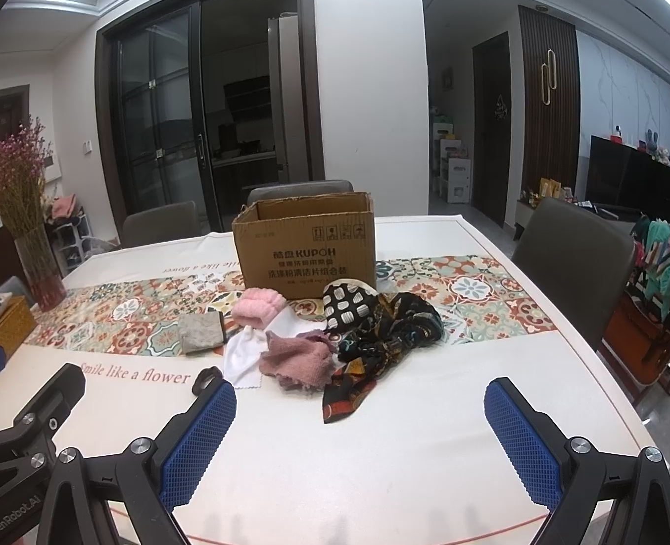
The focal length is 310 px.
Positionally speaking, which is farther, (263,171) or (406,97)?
(263,171)

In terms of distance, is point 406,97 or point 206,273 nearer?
point 206,273

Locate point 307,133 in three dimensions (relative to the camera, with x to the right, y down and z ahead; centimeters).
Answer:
(-16.7, -79.0, 161.0)

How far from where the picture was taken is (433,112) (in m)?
3.95

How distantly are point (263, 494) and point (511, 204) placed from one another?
120.77 inches

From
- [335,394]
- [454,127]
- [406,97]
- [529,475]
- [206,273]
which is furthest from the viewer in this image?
[454,127]

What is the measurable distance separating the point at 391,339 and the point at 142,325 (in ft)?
1.55

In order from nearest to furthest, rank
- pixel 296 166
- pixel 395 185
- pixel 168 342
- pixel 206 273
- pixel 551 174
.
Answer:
pixel 168 342 → pixel 206 273 → pixel 395 185 → pixel 296 166 → pixel 551 174

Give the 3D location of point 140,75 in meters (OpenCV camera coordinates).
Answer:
(-1.342, -1.344, 1.429)

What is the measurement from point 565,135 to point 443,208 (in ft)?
5.67

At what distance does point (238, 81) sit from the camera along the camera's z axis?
10.381 ft

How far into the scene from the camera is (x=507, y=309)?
17.72 inches

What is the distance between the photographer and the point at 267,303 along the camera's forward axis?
1.491 ft

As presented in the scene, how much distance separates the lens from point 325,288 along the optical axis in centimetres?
50.3

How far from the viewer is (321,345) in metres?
0.37

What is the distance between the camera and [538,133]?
2066 millimetres

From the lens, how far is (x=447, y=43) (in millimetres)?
3039

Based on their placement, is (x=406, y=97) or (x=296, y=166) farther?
(x=296, y=166)

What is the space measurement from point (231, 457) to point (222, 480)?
3.1 cm

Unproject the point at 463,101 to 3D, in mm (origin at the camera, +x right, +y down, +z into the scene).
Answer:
(1633, -2291, 3322)

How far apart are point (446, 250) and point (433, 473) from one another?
530mm

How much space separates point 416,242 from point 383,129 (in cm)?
107.4

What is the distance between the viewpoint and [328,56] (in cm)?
135.4
